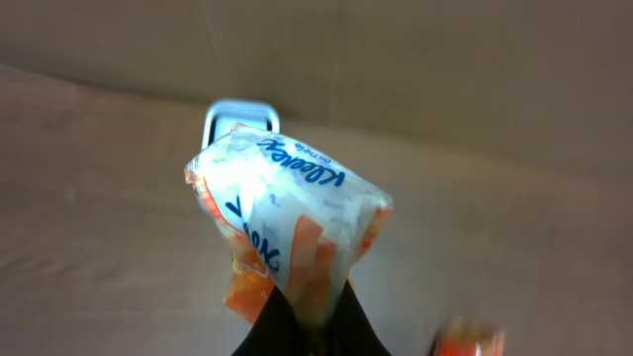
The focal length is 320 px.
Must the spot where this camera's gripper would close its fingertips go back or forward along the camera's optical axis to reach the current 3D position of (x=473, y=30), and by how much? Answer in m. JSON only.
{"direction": "forward", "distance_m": 0.215}

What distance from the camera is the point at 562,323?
0.387 meters

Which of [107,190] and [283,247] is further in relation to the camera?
[107,190]

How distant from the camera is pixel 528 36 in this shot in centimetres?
30.4

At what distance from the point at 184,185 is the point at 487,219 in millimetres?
416

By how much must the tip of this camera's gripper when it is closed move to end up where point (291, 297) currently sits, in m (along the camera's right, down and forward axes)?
(-0.005, -0.008, -0.023)

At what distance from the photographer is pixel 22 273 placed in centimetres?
38.2

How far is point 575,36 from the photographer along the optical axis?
0.295 metres

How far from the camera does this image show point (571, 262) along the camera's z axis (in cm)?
41.7

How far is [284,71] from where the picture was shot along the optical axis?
41.2 centimetres

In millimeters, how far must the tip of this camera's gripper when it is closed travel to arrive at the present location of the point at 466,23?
314

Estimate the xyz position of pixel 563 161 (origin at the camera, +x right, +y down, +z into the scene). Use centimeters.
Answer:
(37.0, -2.2, 47.1)

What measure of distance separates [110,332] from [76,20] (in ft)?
1.251

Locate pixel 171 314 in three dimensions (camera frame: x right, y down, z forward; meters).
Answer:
(-0.166, 0.162, 0.372)

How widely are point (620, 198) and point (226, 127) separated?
557 mm

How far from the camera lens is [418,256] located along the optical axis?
1.353 ft

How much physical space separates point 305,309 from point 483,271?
41.2 centimetres

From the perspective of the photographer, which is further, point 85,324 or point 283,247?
point 85,324

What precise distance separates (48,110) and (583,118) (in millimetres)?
729

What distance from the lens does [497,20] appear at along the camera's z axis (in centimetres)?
29.5

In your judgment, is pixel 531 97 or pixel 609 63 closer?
pixel 609 63

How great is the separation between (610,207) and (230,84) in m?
0.566

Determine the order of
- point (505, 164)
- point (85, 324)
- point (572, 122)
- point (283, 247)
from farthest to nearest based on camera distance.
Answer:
1. point (505, 164)
2. point (572, 122)
3. point (85, 324)
4. point (283, 247)

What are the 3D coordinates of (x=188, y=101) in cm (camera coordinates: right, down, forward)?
(-19.3, -11.6, 49.2)

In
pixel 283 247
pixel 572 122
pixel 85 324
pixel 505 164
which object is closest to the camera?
pixel 283 247

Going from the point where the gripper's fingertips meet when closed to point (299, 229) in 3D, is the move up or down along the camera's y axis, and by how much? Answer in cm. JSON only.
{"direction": "up", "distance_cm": 2.2}

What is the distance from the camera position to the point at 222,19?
0.355 m
